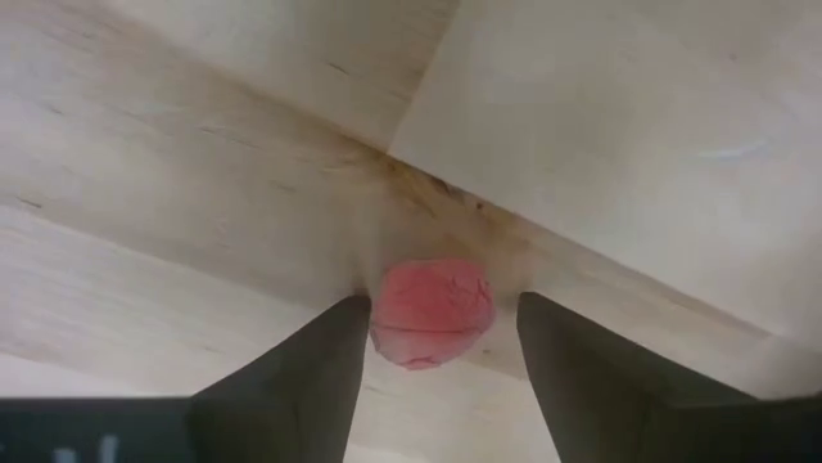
Q1. please estimate depth for the pink-red fruit at (434, 319)
Roughly is fine. Write numbers in words.
A1. nine centimetres

Q2. Grasp planning: width of the pink-red fruit at (434, 319)? Roughly is fine. Write numbers in words.
A2. three centimetres

